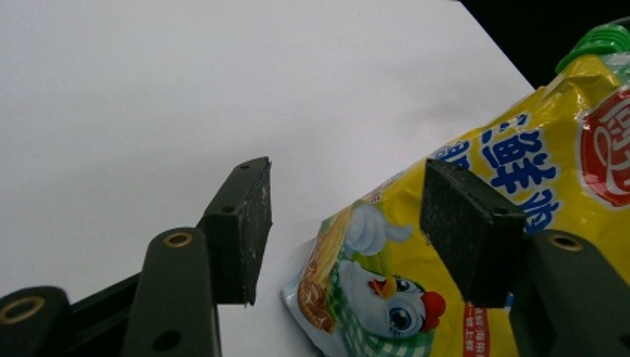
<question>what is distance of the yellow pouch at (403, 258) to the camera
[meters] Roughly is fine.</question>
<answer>Roughly 0.14 meters from the viewpoint.</answer>
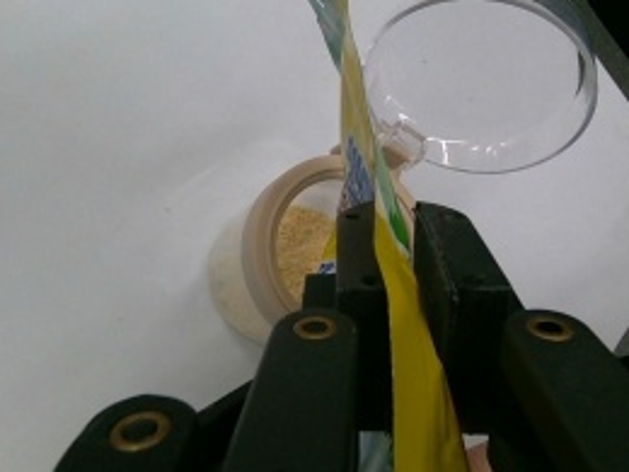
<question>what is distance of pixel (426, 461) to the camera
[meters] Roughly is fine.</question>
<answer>Roughly 0.07 meters from the viewpoint.</answer>
